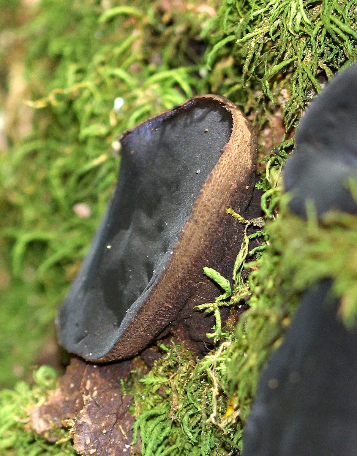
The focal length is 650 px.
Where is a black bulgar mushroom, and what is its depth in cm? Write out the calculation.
Location: (160, 226)
Edges: (89, 360), (229, 102)
Apparent span = sqrt((229 - 89)^2 + (360 - 102)^2) = 294 px
Physical span: about 4.0 cm
Distance = focal length * physical span / apparent span = 650 * 4.0 / 294 = 8.8 cm
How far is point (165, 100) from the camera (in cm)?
11.8
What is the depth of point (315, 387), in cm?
6.6
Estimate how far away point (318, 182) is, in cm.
6.7
